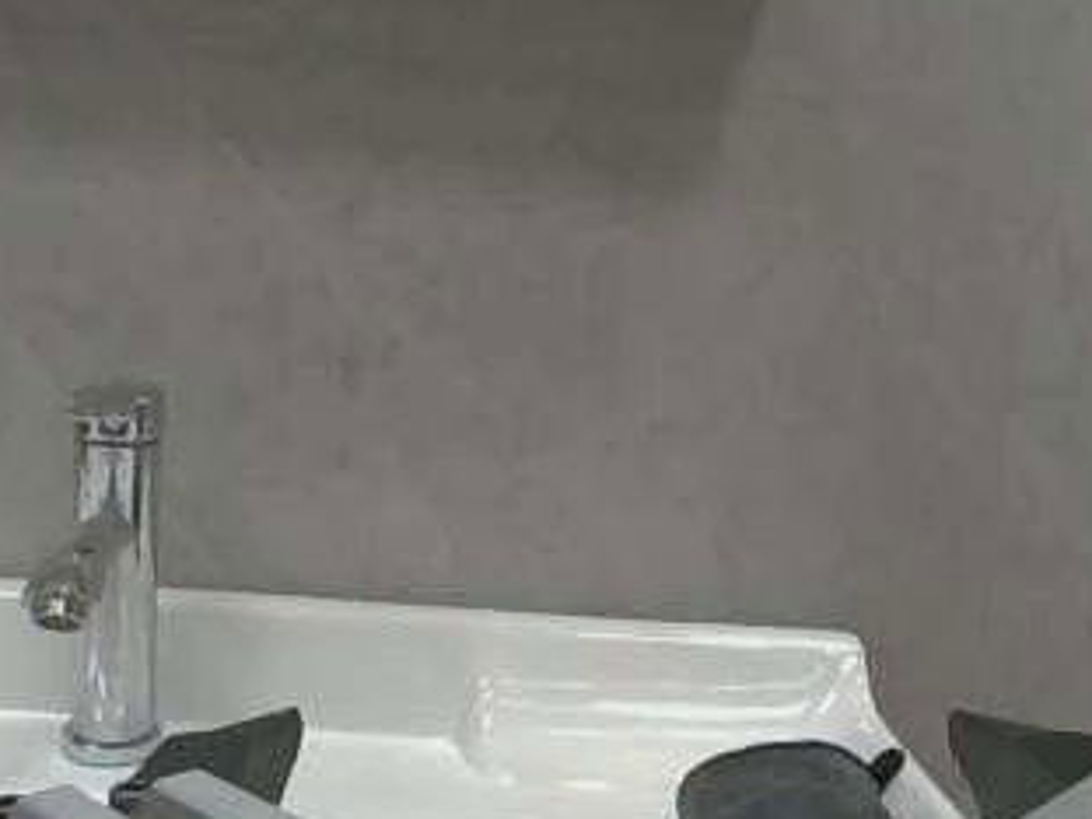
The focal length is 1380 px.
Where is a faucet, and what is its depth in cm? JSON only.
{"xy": [92, 589], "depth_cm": 59.2}
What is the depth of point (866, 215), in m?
0.78
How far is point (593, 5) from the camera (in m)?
0.75
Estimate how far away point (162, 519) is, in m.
0.77
